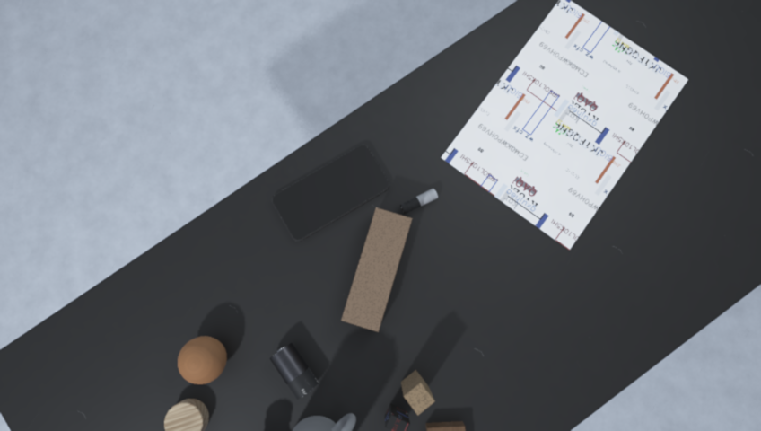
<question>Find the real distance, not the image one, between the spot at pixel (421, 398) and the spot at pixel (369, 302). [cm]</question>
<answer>12.4</answer>
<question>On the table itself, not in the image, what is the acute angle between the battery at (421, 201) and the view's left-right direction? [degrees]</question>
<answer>27</answer>
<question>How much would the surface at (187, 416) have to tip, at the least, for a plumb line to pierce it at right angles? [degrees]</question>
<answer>0</answer>
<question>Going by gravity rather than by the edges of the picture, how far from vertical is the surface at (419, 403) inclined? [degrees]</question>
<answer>90</answer>
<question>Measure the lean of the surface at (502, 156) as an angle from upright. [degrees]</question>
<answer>90</answer>
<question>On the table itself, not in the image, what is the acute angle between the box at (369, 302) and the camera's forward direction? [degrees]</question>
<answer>18</answer>
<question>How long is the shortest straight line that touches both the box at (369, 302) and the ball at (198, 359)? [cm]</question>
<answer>15.0</answer>
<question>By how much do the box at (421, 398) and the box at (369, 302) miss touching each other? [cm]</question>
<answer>7.0</answer>
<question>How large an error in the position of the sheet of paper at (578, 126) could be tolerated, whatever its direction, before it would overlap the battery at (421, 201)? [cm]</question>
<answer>4.3</answer>
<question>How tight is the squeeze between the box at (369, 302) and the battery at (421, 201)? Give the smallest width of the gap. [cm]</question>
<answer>0.8</answer>
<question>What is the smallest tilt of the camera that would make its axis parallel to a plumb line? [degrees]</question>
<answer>8</answer>
